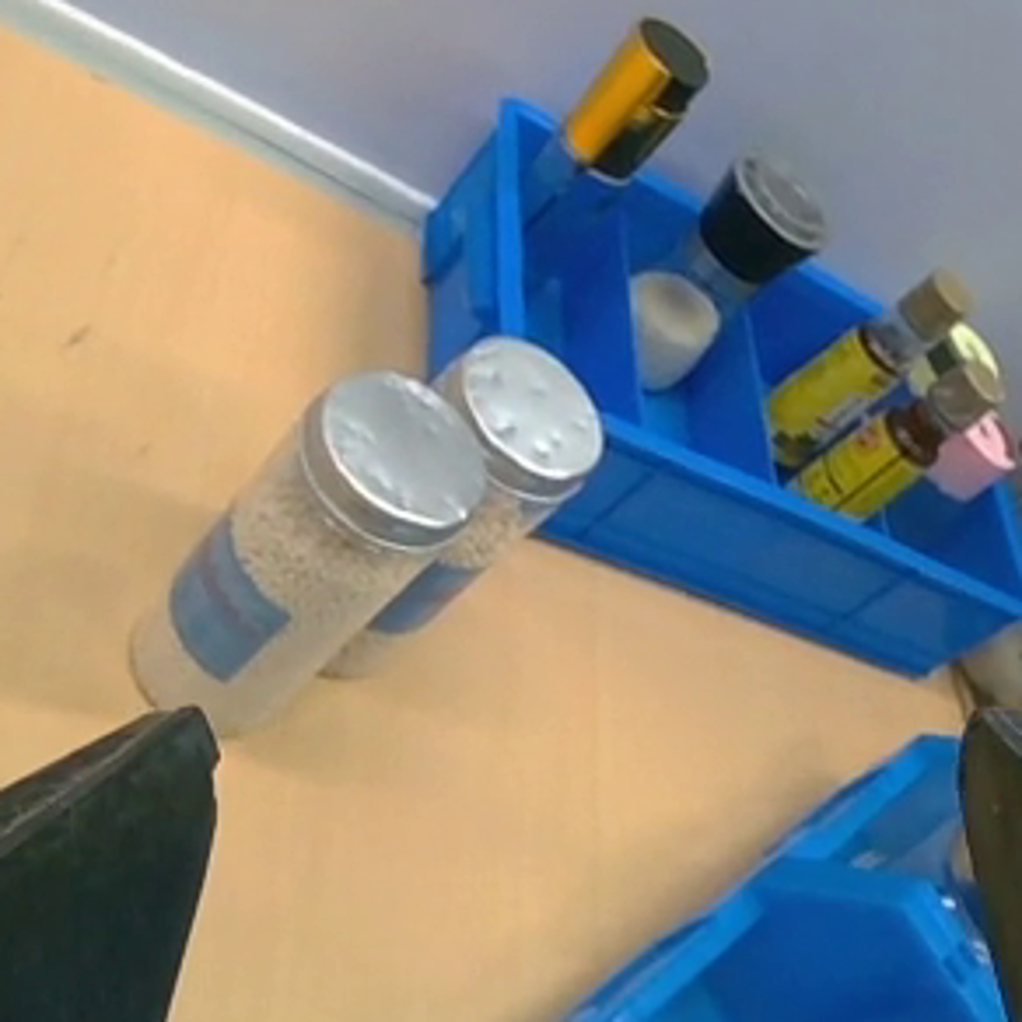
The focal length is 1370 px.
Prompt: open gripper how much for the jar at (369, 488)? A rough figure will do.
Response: about 6 centimetres

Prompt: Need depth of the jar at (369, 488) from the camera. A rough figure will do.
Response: about 39 centimetres

